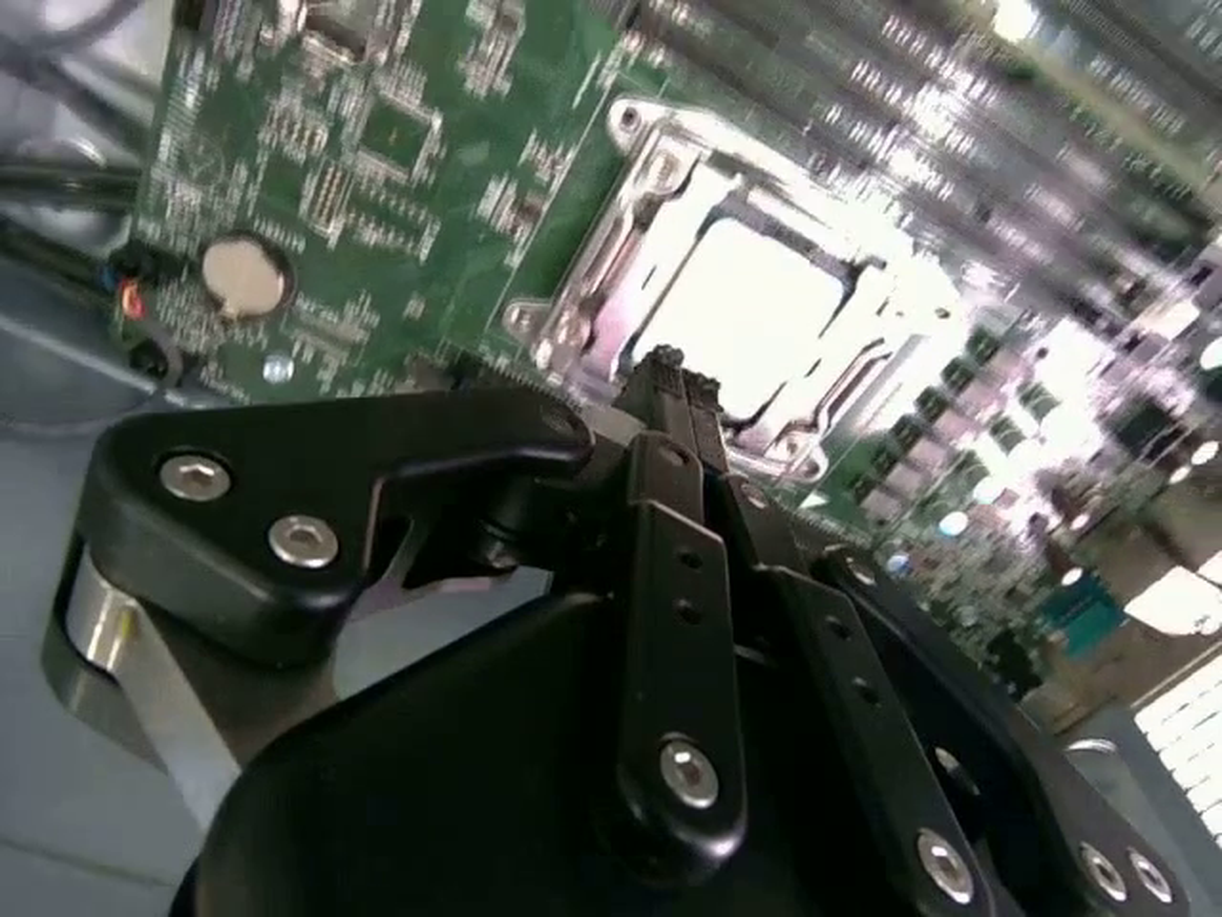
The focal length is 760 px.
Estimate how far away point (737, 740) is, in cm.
6.8
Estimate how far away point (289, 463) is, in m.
0.080
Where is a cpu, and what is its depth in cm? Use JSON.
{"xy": [760, 304], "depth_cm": 18.7}
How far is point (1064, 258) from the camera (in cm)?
18.5
